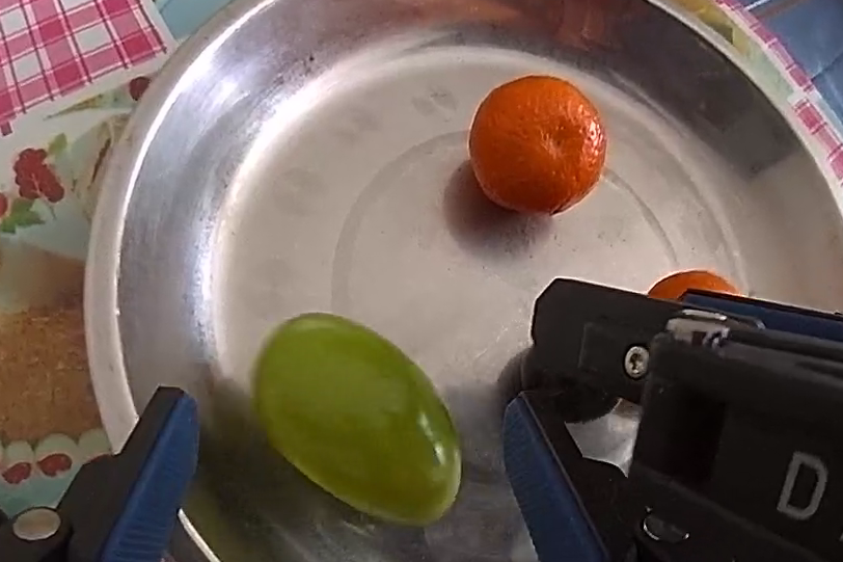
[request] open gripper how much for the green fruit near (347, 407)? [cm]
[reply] 3.3 centimeters
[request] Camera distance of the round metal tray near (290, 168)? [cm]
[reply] 18.7 centimeters
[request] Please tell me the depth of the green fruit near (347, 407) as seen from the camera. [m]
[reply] 0.127 meters
